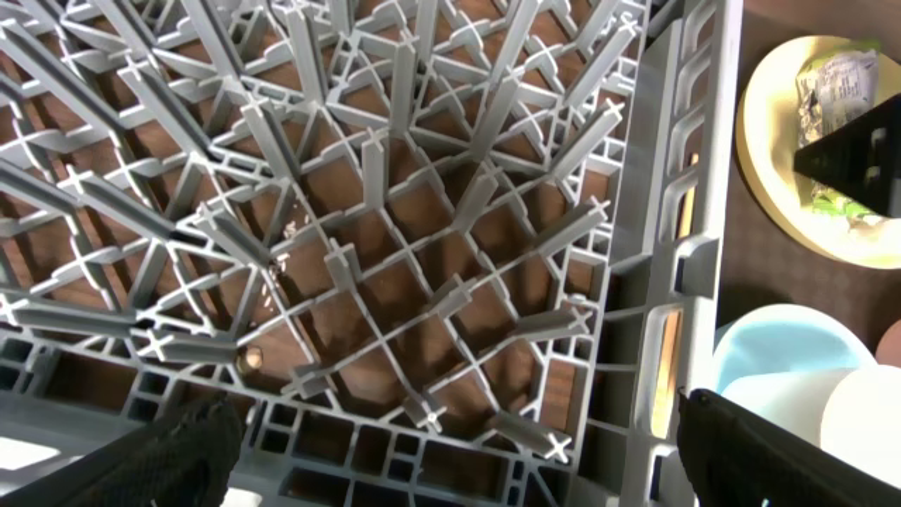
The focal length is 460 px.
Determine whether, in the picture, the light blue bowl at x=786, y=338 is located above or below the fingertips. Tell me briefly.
The light blue bowl at x=786, y=338 appears above the fingertips in the picture.
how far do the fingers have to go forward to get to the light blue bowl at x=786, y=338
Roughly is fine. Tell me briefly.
Approx. 15 centimeters.
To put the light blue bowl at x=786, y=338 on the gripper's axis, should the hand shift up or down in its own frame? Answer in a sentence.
To aim directly at the light blue bowl at x=786, y=338, the end effector must shift, in its own frame, down.
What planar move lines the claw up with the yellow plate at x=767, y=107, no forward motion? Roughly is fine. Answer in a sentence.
I'd say 23 centimeters to the right and 2 centimeters up.
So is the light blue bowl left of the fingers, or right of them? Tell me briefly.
Right.
